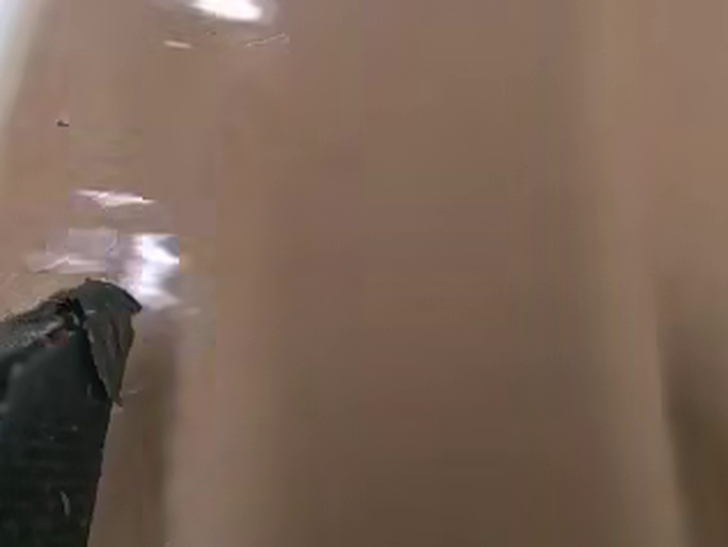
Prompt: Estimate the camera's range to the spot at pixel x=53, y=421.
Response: Roughly 3.2 inches.

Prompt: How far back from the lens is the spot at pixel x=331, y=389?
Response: 4.2 inches from the camera.

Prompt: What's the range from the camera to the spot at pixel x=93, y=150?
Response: That's 4.6 inches.

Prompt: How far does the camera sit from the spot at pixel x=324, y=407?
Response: Close to 4.2 inches.

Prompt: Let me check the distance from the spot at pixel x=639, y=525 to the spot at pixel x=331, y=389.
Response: It comes to 1.5 inches.

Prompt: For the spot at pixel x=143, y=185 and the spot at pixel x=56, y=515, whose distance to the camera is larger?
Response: The spot at pixel x=143, y=185 is deeper.

